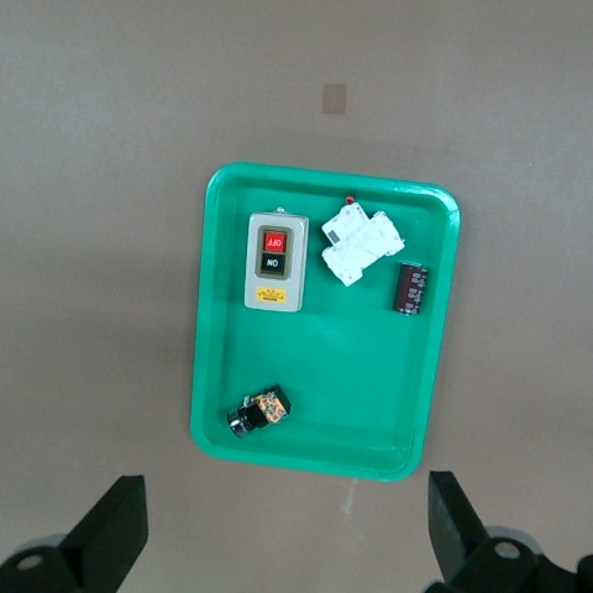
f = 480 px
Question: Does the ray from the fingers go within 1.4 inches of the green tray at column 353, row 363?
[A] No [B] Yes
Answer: A

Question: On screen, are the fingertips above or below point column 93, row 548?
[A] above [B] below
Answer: A

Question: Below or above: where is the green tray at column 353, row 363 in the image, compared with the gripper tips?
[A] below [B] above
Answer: B

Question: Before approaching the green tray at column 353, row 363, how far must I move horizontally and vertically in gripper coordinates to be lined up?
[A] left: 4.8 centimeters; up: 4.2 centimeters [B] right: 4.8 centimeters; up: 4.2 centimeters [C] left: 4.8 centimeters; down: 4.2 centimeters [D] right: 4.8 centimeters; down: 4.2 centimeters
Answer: D

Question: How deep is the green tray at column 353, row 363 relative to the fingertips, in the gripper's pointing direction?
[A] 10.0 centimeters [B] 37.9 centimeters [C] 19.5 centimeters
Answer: B

